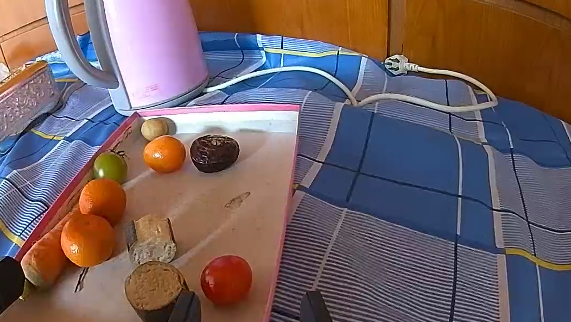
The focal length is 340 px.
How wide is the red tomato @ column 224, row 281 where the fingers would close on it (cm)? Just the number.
3.0
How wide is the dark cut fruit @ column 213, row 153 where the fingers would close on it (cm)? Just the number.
4.3
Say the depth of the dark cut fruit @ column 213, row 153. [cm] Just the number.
28.3
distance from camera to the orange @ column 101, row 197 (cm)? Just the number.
23.7
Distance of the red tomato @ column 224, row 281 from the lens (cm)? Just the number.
18.4
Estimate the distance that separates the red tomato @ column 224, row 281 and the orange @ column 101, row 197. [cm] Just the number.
12.2
